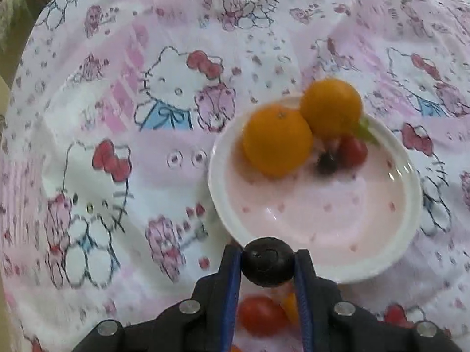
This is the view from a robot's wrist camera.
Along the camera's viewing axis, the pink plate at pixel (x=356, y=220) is 242 millimeters out.
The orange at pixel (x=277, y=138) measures 61 millimeters across.
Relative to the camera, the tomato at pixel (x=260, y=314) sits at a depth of 184 millimeters.
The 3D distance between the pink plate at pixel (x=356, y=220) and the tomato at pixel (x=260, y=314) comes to 122 millimeters.
